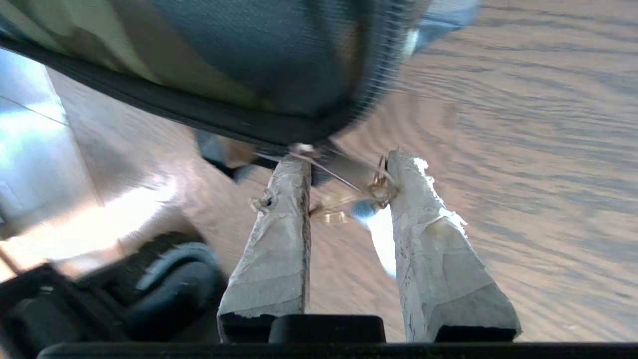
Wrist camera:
Of the point at (466, 145) and the point at (40, 118), the one in front from the camera's view is the point at (466, 145).
The nearer to the camera, of the point at (570, 124) and the point at (394, 322), is the point at (570, 124).
From the lens, the point at (526, 188) is about 215 mm away.
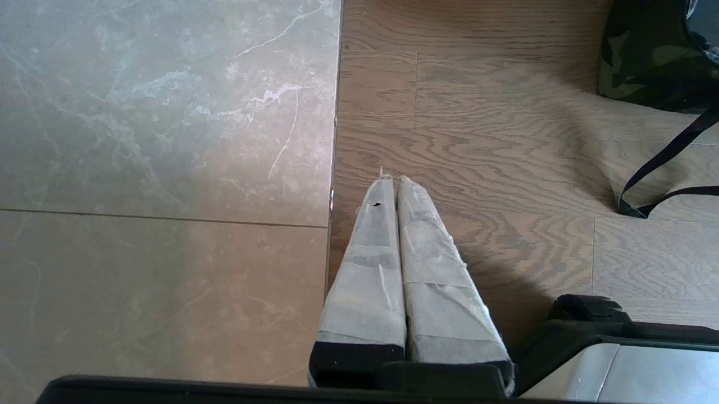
From the lens, the point at (32, 60) is about 599 mm away.
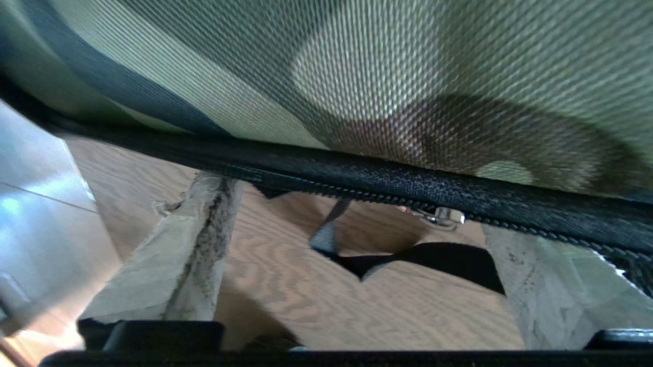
From the lens, the point at (449, 325) is about 281 mm away.
